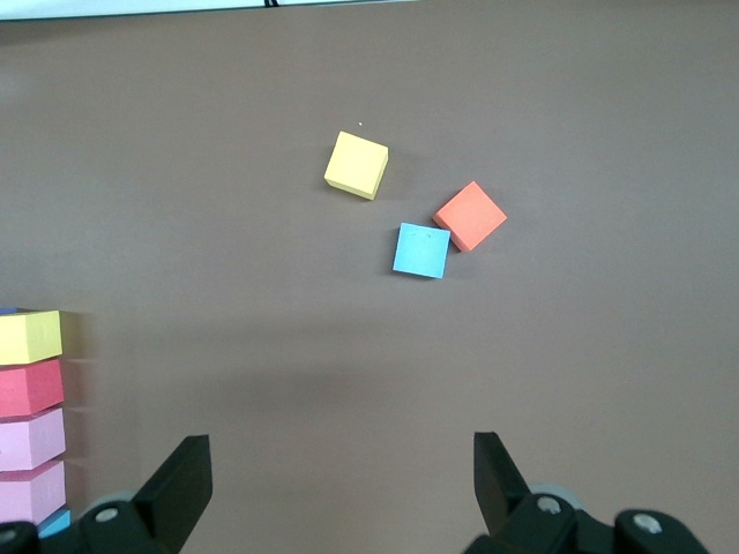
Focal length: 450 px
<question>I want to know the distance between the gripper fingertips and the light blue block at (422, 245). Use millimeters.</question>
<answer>400 millimetres</answer>
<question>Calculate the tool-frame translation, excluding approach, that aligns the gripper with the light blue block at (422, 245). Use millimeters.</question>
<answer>right: 75 millimetres, then up: 56 millimetres</answer>
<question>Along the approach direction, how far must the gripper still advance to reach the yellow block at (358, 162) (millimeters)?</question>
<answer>400 millimetres</answer>
